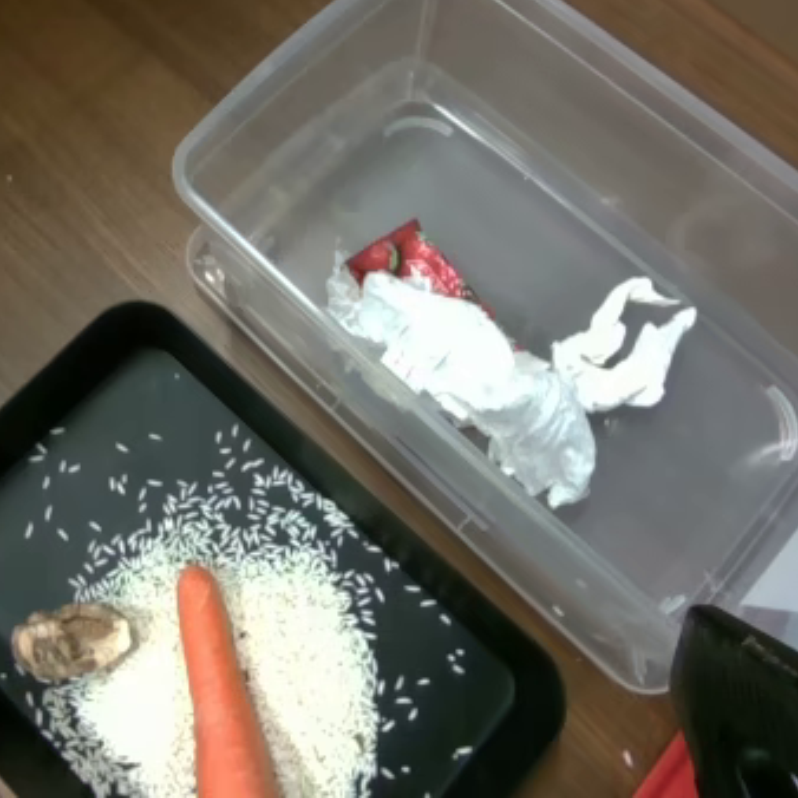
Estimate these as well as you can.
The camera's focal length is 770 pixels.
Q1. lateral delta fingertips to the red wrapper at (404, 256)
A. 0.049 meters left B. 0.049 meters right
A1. B.

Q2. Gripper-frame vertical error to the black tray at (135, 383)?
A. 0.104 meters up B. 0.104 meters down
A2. B.

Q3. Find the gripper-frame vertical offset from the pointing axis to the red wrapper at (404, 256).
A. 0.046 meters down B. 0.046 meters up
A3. A.

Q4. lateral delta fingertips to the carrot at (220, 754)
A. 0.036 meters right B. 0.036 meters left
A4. B.

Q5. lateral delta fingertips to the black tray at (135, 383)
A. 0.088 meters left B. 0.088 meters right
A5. A.

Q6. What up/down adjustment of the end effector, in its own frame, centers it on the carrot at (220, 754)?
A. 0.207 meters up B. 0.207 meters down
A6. B.

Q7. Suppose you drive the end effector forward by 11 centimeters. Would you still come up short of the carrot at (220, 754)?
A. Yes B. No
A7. A.

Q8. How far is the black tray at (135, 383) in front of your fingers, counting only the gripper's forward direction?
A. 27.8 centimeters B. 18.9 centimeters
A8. A.

